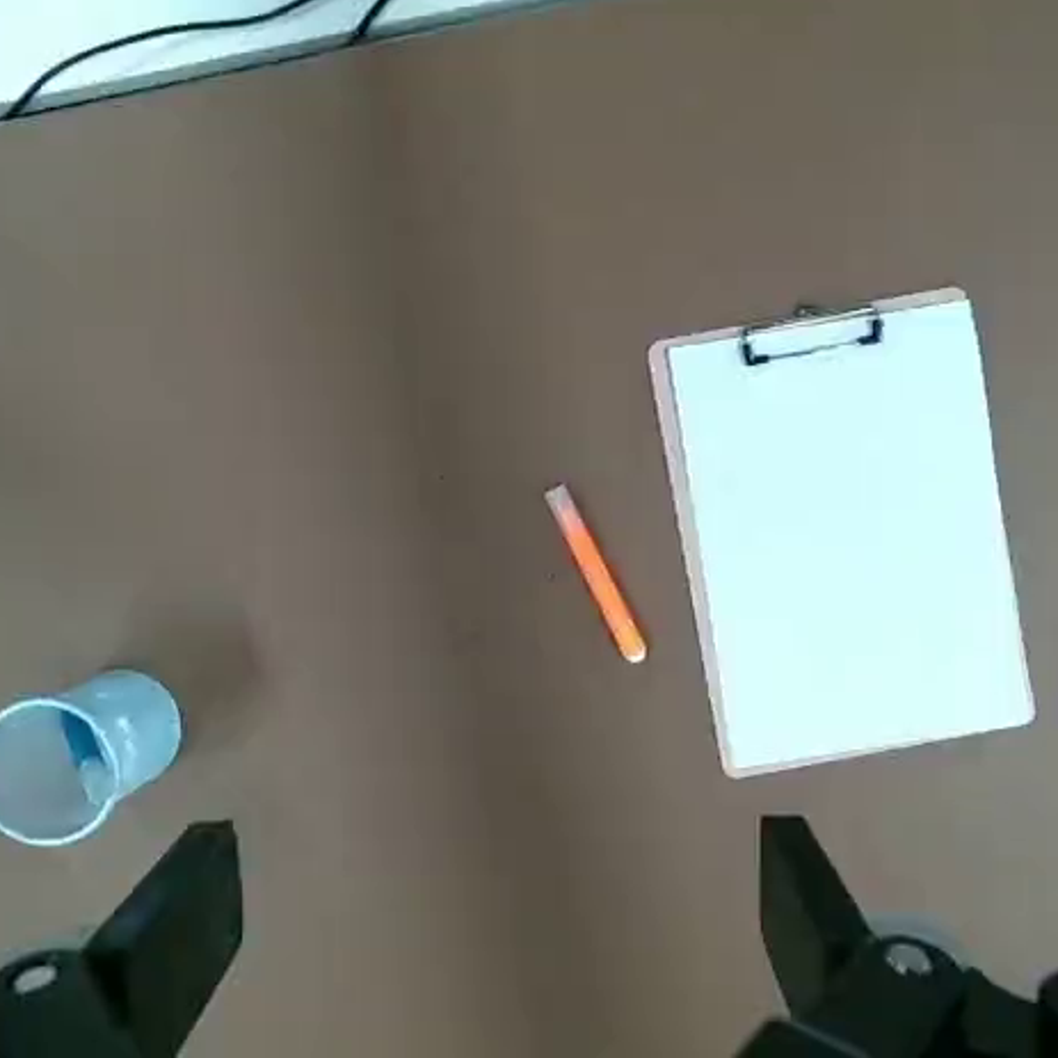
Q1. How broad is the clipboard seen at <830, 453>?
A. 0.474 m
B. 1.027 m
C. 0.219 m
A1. C. 0.219 m

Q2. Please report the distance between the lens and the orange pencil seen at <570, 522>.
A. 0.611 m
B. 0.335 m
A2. A. 0.611 m

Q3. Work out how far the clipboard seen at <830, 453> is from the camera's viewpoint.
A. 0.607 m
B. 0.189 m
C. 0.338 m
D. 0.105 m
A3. A. 0.607 m

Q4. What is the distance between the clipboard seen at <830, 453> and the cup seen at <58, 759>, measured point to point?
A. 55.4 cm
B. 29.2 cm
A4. A. 55.4 cm

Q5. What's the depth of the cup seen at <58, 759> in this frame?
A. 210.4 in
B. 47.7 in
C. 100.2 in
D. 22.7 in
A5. D. 22.7 in

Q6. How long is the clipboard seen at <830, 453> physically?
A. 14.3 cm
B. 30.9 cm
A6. B. 30.9 cm

